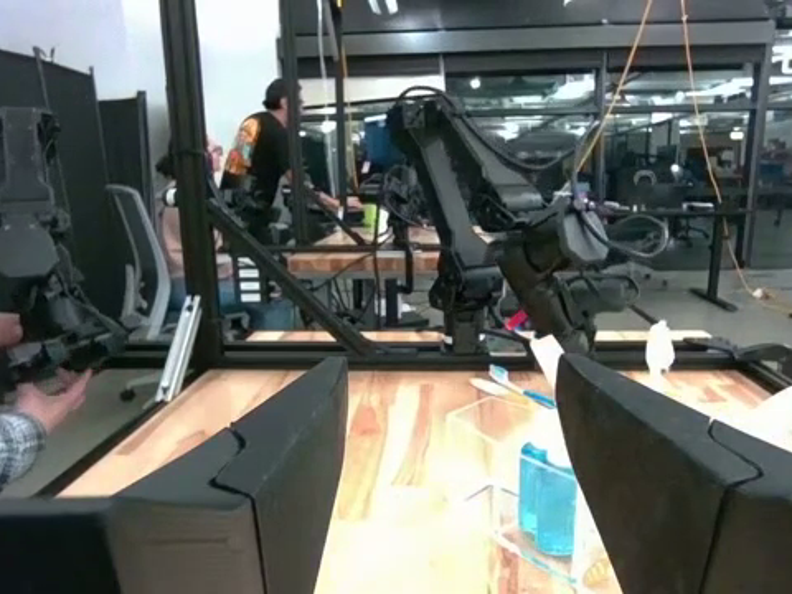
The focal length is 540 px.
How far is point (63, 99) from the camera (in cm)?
299.5
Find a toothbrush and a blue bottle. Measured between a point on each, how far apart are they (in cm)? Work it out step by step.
Toothbrush: at (499, 372), depth ~ 70.6 cm
Blue bottle: at (535, 454), depth ~ 38.6 cm
Gap in the image plane ~ 2.9 cm
Depth gap = 70.6 - 38.6 = 32.0 cm
Straight-line distance = sqrt(gap in the image plane**2 + depth gap**2) = sqrt(2.9**2 + 32.0**2) = 32.1 cm
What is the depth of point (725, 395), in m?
0.637
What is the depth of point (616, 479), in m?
0.086
